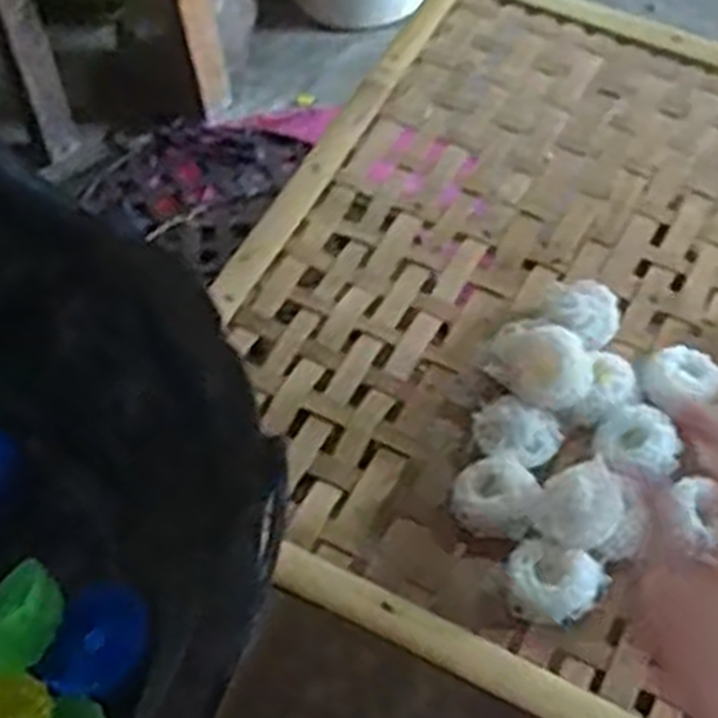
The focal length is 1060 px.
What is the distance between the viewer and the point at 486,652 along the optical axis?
570 millimetres

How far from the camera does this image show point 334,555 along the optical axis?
2.066ft

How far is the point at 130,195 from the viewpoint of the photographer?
51.94 inches

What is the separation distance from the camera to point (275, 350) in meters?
0.739

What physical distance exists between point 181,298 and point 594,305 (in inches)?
12.66

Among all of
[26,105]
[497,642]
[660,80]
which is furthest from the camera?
[26,105]

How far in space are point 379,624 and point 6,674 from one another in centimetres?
20.0

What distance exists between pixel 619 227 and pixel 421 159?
0.164 m

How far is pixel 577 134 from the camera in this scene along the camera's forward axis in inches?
34.19

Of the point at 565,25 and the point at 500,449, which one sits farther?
the point at 565,25

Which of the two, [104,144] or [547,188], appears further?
[104,144]

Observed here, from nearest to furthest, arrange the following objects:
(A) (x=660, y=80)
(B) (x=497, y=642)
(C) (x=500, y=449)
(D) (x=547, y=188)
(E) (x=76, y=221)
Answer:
1. (E) (x=76, y=221)
2. (B) (x=497, y=642)
3. (C) (x=500, y=449)
4. (D) (x=547, y=188)
5. (A) (x=660, y=80)

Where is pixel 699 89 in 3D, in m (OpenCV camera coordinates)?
(0.282, -0.220, 0.902)

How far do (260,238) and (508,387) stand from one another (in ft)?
0.769

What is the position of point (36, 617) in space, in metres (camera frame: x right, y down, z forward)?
(-0.157, 0.126, 0.508)

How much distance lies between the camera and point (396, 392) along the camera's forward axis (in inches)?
27.79

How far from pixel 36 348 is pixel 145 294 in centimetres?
12.5

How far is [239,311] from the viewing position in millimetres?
763

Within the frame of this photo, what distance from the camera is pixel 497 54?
0.941 metres

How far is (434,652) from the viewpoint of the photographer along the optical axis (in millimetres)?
579

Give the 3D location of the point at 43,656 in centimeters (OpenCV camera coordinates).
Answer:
(-16.0, 15.1, 52.7)

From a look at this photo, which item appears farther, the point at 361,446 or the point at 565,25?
the point at 565,25

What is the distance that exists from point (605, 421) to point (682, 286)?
15.5 cm
